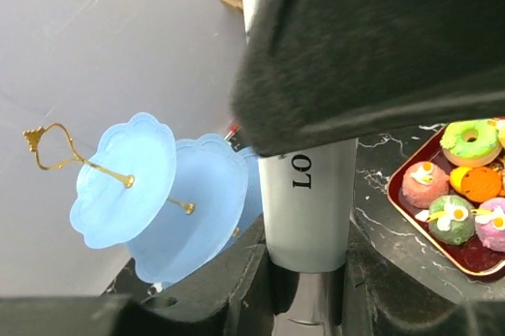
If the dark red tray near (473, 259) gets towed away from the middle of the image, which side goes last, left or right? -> left
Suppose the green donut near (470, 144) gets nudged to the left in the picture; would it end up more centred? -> yes
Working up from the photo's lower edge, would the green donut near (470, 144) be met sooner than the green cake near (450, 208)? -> no
